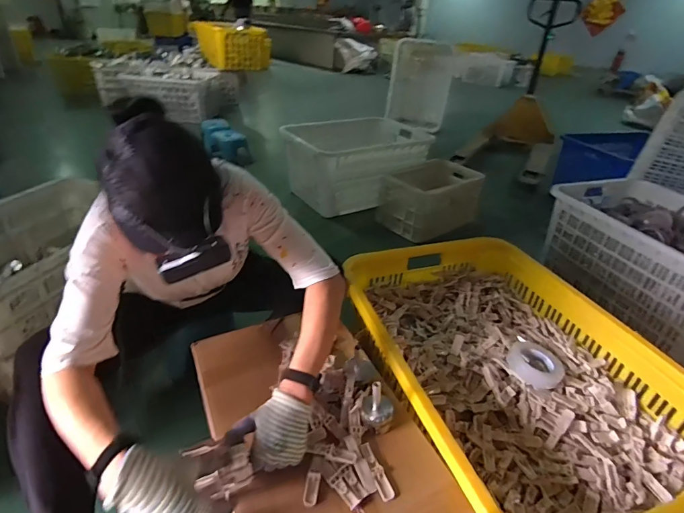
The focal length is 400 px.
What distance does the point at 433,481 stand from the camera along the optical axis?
674 millimetres

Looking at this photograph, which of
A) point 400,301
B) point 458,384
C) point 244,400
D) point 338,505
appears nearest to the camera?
point 338,505

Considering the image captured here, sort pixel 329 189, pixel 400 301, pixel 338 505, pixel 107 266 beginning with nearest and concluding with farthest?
pixel 338 505
pixel 107 266
pixel 400 301
pixel 329 189

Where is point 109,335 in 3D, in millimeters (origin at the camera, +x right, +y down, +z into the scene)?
(-431, 146, 731)

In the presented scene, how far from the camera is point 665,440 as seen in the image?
89.5cm

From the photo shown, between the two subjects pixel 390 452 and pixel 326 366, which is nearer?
pixel 390 452

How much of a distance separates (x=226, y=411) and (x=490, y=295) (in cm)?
87.8

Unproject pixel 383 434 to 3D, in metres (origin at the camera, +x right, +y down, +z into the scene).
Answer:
(0.080, 0.340, 0.757)

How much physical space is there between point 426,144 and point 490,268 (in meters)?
1.518

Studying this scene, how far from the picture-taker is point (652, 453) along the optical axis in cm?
85.2

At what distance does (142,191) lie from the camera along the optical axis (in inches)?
22.07

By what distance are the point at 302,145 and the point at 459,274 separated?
136.5cm

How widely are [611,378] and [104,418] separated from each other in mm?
1116

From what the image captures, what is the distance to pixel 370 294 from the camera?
1208 mm

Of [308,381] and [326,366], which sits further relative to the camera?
[326,366]

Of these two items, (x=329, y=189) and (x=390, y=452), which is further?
(x=329, y=189)

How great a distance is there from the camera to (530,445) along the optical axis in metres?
0.862

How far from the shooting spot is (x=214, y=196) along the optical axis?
62.1 centimetres

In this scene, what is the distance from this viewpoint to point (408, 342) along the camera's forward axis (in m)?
1.045

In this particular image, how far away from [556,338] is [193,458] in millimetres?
996

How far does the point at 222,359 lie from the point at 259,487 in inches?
11.76

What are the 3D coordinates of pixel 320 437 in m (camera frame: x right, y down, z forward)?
(-0.041, 0.337, 0.736)

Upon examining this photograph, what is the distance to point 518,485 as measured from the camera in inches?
31.34
